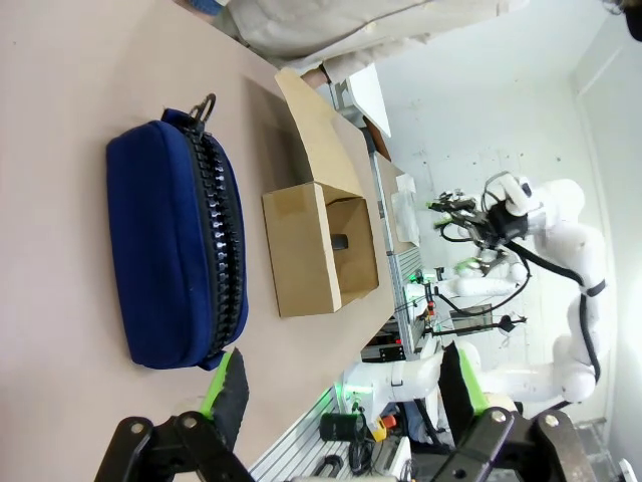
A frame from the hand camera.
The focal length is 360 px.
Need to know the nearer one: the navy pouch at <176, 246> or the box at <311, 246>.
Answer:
That would be the navy pouch.
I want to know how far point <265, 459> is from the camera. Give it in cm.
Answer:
I'd estimate 63.4 cm.
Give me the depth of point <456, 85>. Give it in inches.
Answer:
That's 117.2 in.
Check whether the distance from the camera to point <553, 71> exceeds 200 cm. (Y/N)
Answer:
Y
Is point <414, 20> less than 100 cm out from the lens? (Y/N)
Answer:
Y
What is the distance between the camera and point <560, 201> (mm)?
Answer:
I'd say 618 mm.
